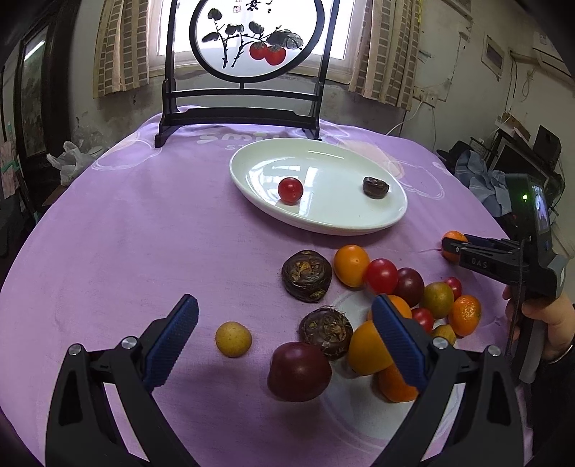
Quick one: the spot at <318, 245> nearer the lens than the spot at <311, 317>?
no
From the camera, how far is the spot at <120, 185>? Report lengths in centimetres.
26.0
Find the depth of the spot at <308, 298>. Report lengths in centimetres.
17.7
